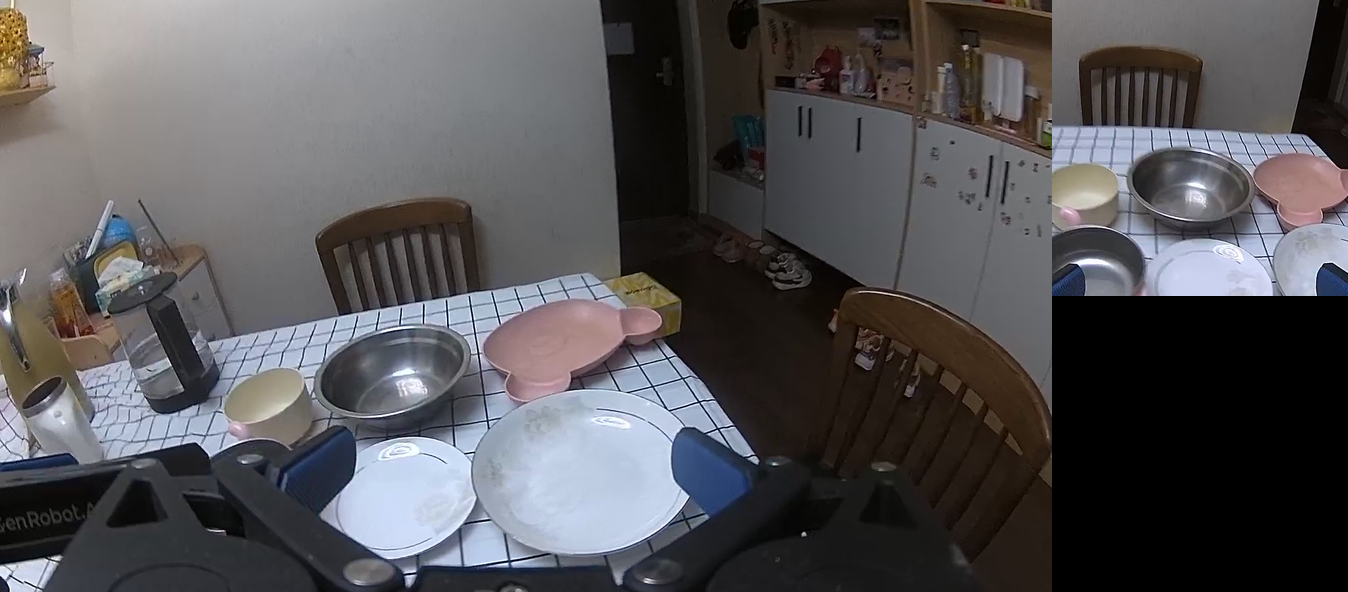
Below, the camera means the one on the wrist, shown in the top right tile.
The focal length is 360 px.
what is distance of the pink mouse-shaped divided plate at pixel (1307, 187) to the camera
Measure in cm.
63.9cm
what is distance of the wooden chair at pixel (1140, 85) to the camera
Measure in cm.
136.8cm
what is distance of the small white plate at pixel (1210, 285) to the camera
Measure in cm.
41.7cm
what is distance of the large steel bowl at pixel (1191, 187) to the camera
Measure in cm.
59.5cm
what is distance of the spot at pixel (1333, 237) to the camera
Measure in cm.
49.8cm
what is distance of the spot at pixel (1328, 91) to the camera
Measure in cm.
329.9cm
